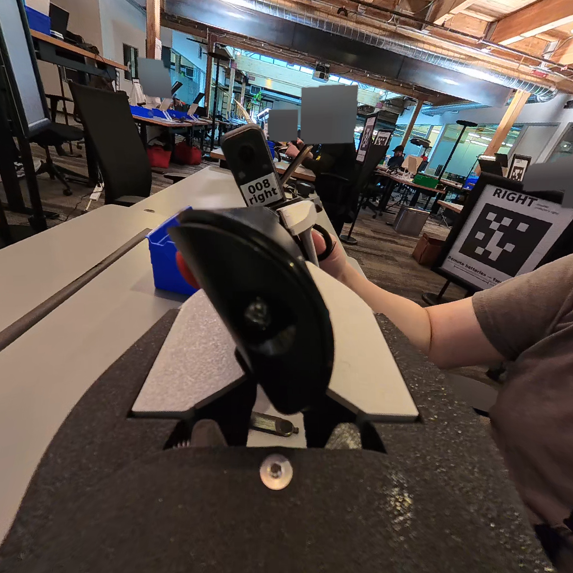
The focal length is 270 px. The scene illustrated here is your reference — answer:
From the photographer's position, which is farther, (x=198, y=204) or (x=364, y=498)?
(x=198, y=204)

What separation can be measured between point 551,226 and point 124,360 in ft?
2.974

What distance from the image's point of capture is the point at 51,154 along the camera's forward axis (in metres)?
3.523

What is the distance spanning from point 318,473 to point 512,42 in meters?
7.028

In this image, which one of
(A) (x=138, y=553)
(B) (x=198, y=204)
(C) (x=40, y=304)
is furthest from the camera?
(B) (x=198, y=204)

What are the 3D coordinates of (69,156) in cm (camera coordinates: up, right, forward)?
(177.6, -299.7, 358.0)

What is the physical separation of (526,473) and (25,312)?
676mm

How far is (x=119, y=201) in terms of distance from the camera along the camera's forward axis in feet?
3.549

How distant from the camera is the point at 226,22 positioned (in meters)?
4.822

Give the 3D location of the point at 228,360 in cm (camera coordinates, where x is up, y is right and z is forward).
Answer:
(-2.1, -1.7, 7.5)

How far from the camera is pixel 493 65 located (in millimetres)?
4605

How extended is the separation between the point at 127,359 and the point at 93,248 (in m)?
0.601

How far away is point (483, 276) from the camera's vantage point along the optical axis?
79.8 centimetres

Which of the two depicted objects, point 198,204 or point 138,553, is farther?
point 198,204

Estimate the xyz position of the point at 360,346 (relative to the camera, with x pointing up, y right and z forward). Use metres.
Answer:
(-0.018, 0.022, 0.082)

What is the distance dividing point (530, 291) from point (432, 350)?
14.4cm

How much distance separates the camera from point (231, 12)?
4745mm

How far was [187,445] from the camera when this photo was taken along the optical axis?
0.211 feet

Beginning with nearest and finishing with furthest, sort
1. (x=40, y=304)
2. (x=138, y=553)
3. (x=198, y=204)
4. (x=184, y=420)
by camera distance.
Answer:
(x=138, y=553) → (x=184, y=420) → (x=40, y=304) → (x=198, y=204)

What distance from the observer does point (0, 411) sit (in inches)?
10.07

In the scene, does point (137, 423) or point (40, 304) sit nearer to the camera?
point (137, 423)

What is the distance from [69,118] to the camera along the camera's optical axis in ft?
15.272

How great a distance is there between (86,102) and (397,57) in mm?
5987
